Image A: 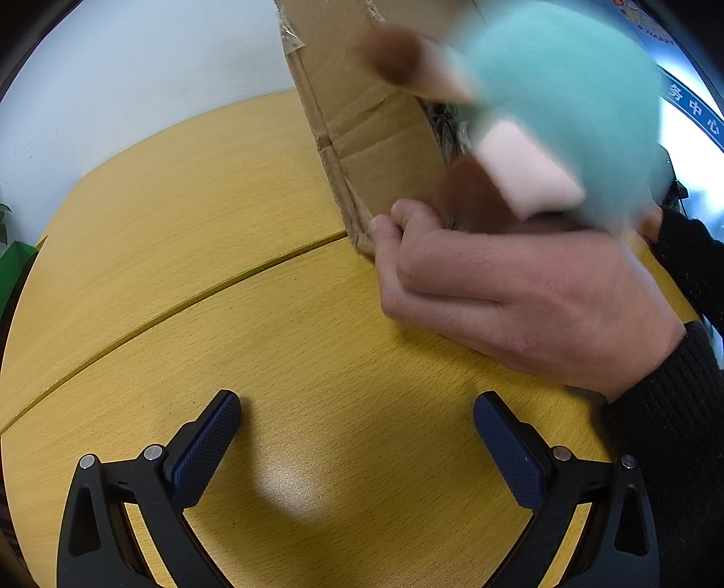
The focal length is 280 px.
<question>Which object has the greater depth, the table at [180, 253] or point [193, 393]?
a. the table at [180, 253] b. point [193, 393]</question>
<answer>a</answer>
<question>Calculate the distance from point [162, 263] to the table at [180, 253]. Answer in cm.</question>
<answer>1.7 cm</answer>
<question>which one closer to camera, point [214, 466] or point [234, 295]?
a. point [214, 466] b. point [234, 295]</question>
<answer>a</answer>
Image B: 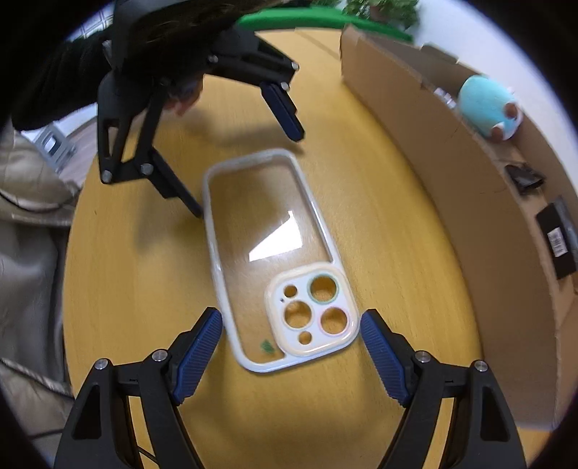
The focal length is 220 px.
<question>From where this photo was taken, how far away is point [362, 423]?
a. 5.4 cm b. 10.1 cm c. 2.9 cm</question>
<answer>b</answer>
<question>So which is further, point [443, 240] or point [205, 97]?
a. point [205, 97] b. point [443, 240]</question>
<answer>a</answer>
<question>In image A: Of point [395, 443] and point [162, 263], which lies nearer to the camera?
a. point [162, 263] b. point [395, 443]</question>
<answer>b</answer>
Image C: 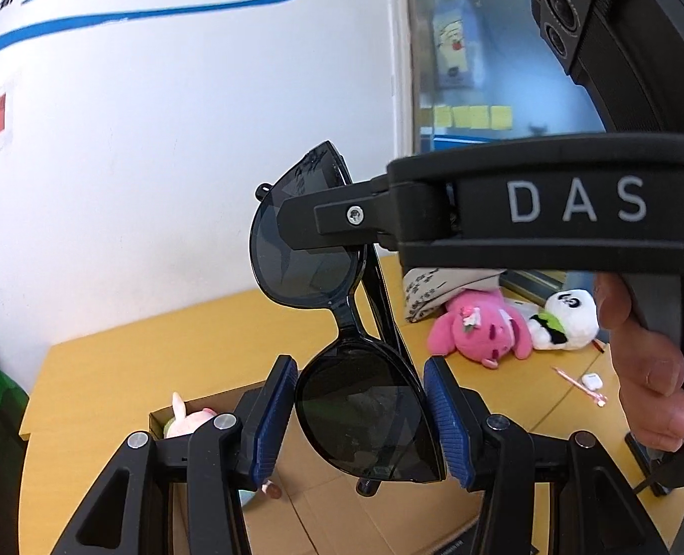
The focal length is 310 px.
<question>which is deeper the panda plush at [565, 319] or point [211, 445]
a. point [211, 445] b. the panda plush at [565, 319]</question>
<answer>b</answer>
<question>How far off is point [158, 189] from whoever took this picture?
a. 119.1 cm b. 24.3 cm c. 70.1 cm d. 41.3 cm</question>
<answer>c</answer>
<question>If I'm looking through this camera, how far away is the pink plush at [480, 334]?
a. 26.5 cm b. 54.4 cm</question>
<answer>b</answer>
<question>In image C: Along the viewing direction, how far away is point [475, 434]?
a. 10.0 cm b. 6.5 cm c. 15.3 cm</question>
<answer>b</answer>
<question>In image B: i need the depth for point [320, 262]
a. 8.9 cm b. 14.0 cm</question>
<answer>b</answer>
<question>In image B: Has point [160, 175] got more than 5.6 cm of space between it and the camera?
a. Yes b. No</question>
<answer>a</answer>
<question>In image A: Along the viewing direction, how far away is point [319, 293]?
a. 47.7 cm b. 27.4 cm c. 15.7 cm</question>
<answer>c</answer>
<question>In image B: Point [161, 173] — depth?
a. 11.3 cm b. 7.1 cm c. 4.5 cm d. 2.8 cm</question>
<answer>a</answer>
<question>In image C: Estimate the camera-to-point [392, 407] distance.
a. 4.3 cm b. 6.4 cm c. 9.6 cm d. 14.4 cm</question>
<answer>c</answer>
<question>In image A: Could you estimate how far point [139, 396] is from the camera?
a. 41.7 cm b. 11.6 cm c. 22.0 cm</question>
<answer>b</answer>
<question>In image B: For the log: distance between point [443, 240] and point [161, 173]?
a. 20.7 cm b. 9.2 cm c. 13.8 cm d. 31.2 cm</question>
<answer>a</answer>
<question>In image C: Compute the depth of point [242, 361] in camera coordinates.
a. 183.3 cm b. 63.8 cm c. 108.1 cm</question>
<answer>b</answer>
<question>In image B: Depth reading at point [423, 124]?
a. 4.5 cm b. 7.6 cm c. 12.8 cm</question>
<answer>c</answer>
